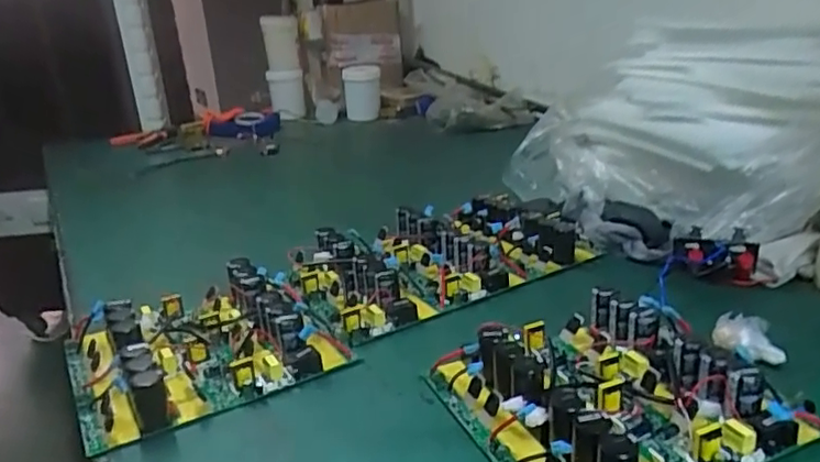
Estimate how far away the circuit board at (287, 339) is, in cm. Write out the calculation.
Edge pixels: (228, 261), (330, 372)
Actual span ≈ 17.5 cm
Span in the image = √((330 − 228)² + (372 − 261)²) = 151 px
Focal length ≈ 640 px
Depth = focal length × actual span / span in the image = 640 × 17.5 / 151 = 74.2 cm
